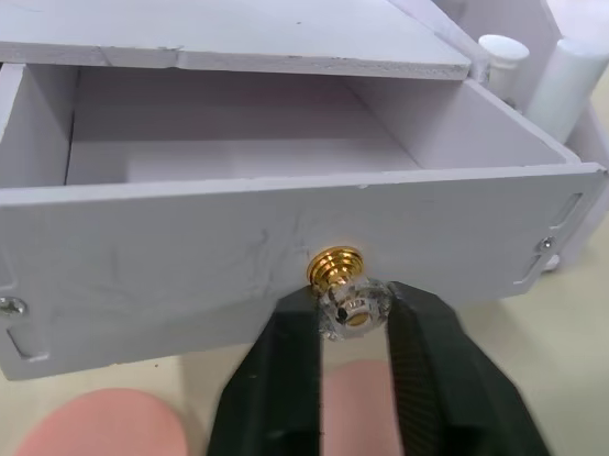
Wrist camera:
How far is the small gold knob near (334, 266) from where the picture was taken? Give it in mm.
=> 97 mm
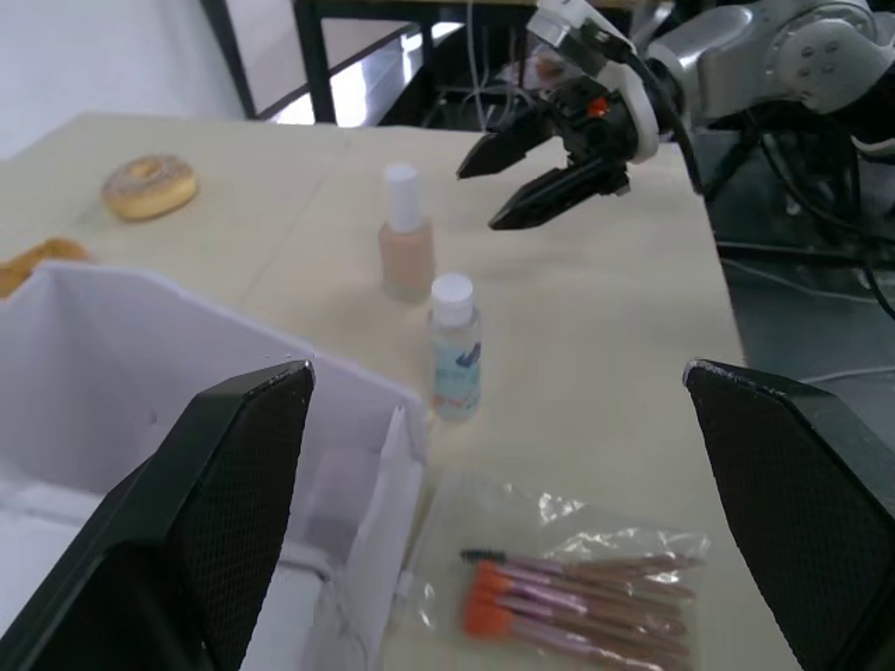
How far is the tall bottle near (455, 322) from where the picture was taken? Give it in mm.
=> 302 mm
